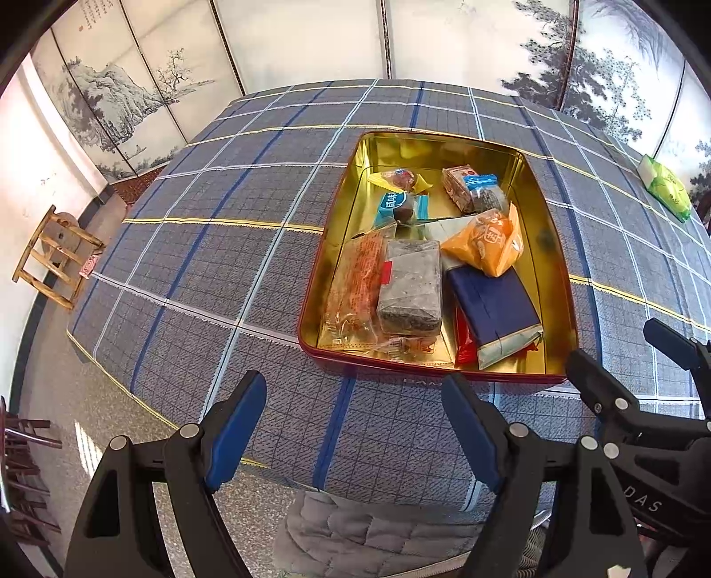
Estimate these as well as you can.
What's the camera depth reading for the spot at column 271, row 347? Give it in m. Number only. 0.201
What distance separates the blue-edged candy bag at pixel column 480, row 190 from the camera? Give it in m. Number only. 0.207
I wonder if the dark blue packet at pixel column 493, row 307 is further away from the camera than the spot at column 364, row 197. no
i need the depth for the orange packet at pixel column 487, row 244
Give it in m. Number only. 0.151
Roughly how much farther back than the spot at column 294, row 310 is the spot at column 297, row 218? Give it in m. Number only. 0.048
